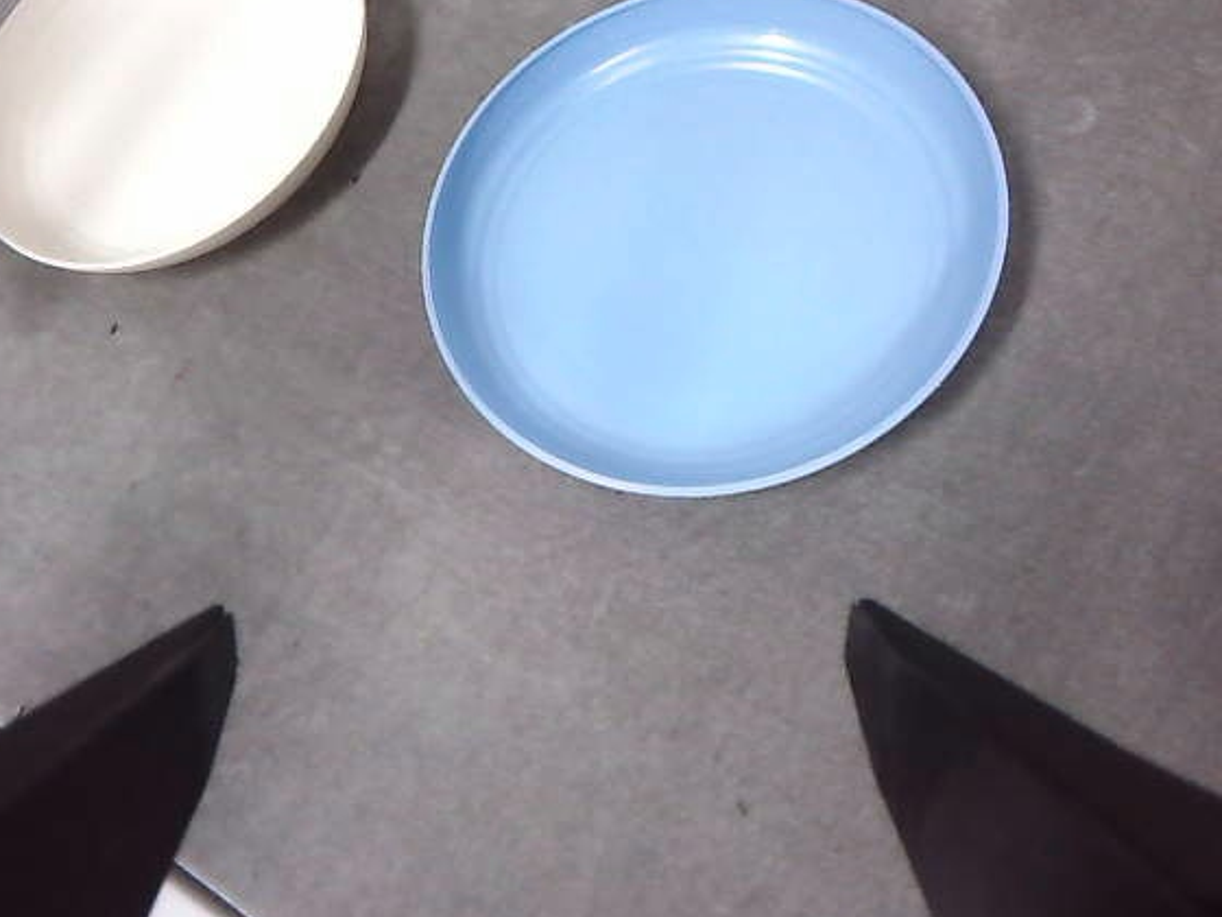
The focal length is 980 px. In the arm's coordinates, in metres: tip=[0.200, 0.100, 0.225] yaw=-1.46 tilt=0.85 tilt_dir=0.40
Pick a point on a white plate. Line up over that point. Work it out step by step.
White plate: at (164, 75)
Going straight down, the gripper lands at: (743, 770)
Offset right in the image ≈ -0.243 m
Offset up in the image ≈ 0.306 m
Image right, in the arm's axes = (cos(yaw), sin(yaw)) = (cos(-1.46), sin(-1.46)) = (0.111, -0.994)
Image up, in the arm's axes = (-sin(yaw), cos(yaw)) = (0.994, 0.111)
Move = offset right * image right + offset up * image up = -0.243 * (0.111, -0.994) + 0.306 * (0.994, 0.111) = (0.277, 0.276) m
Target = tip + move = (0.200, 0.100) + (0.277, 0.276) = (0.477, 0.376) m
Distance to move = sqrt(0.277^2 + 0.276^2) = 0.391 m
Lined up before moving (within 0.02 m)? 0.391 >= 0.02, so no
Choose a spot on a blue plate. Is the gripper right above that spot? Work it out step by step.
Blue plate: at (719, 234)
Going straight down, the gripper lands at: (743, 770)
Offset right in the image ≈ 0.006 m, after correcting for the viewing angle (in raw pixels, the point is left of the landing spot)
Offset up in the image ≈ 0.182 m
Image right, in the arm's axes = (cos(yaw), sin(yaw)) = (cos(-1.46), sin(-1.46)) = (0.111, -0.994)
Image up, in the arm's axes = (-sin(yaw), cos(yaw)) = (0.994, 0.111)
Move = offset right * image right + offset up * image up = 0.006 * (0.111, -0.994) + 0.182 * (0.994, 0.111) = (0.182, 0.014) m
Target = tip + move = (0.200, 0.100) + (0.182, 0.014) = (0.382, 0.114) m
Distance to move = sqrt(0.182^2 + 0.014^2) = 0.183 m
Lined up (within 0.02 m)? 0.183 >= 0.02, so no
